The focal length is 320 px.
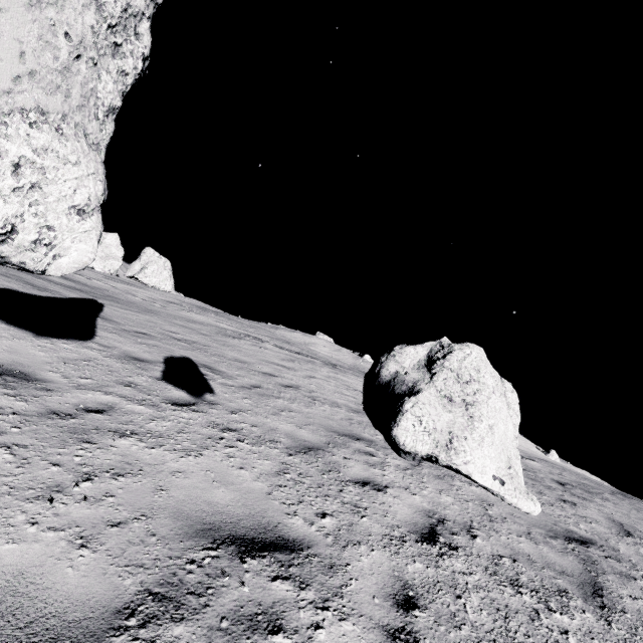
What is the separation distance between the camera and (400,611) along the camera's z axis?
107 inches

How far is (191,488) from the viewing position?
3312 millimetres

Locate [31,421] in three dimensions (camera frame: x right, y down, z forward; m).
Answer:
(-3.13, 1.08, 3.47)

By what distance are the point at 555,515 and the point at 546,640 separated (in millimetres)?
4277

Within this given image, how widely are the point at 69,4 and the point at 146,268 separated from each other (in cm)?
5782

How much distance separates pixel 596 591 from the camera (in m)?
4.13

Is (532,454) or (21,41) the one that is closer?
(21,41)

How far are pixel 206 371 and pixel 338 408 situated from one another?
3639 millimetres

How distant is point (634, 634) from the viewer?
139 inches

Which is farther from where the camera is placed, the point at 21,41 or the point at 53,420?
the point at 53,420

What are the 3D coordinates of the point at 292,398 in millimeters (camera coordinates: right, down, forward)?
(-737, 1978, 8273)

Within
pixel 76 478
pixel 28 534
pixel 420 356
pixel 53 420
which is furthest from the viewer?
pixel 53 420

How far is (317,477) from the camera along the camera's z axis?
4527 mm

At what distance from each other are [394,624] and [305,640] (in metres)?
0.82

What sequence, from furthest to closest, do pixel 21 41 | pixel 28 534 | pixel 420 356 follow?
pixel 28 534 > pixel 420 356 > pixel 21 41

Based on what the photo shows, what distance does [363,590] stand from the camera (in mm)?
2795

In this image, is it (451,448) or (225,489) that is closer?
(451,448)

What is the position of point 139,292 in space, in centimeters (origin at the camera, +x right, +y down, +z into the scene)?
(-1106, -174, 1950)

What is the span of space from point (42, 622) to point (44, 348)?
5146 millimetres

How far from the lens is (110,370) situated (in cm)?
566

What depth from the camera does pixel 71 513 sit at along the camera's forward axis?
2.50m

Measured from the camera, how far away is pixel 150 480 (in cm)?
321

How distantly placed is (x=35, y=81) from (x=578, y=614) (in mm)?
6163
